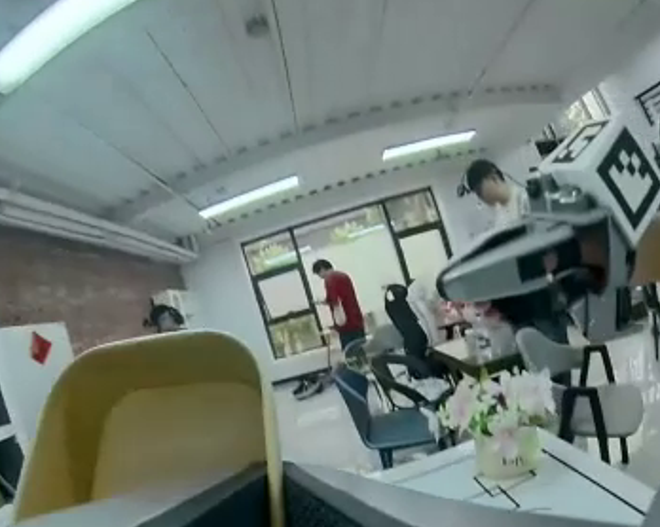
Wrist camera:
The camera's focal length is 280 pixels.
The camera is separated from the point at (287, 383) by 4765 mm.
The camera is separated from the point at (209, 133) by 2532 mm.
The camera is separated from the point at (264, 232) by 4853 mm.
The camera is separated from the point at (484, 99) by 3245 mm.
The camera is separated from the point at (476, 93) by 3244 mm.
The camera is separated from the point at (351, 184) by 5021 mm.
